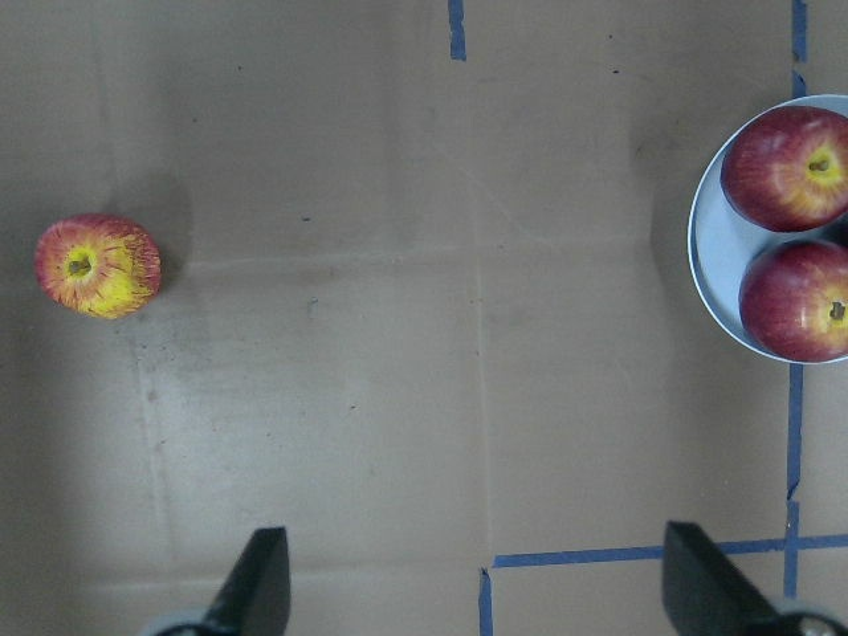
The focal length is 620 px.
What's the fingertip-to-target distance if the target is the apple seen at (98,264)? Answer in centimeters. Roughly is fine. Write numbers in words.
Thirty-two centimetres
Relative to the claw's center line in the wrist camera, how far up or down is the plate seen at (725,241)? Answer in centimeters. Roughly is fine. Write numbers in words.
Eight centimetres up
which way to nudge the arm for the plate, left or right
Right
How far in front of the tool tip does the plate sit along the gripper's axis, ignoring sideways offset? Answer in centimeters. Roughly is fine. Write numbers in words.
Twenty-eight centimetres
